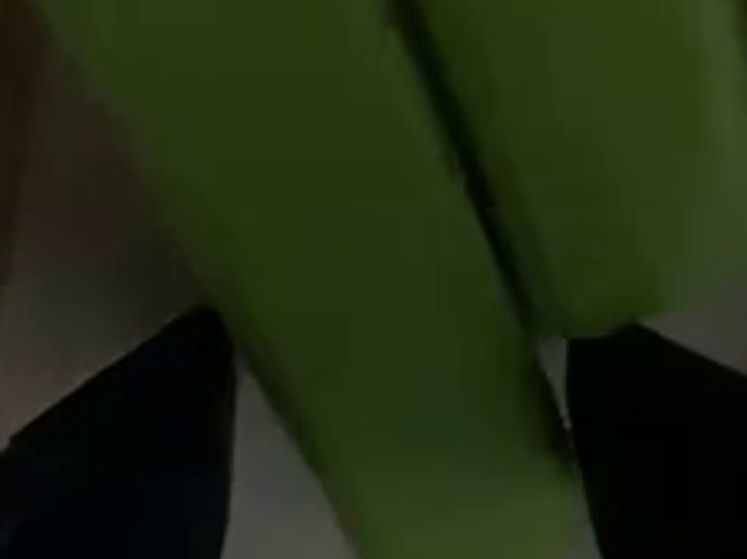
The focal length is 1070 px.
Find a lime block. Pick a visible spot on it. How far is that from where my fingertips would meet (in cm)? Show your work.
Where the fingertips would meet: pixel (410, 355), depth ≈ 10.9 cm
Lime block: pixel (330, 202), depth ≈ 8.7 cm
Forward = object depth - fingertip depth = 8.7 - 10.9 = -2.2 cm
Right of the fingertips ≈ -0.9 cm
Down from the fingertips ≈ -1.6 cm
Total distance = √(forward² + right² + down²) = √((-2.2)² + (-0.9)² + (-1.6)²) = 2.9 cm
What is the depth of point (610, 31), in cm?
8.4
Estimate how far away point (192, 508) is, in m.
0.085
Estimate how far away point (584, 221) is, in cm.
9.1
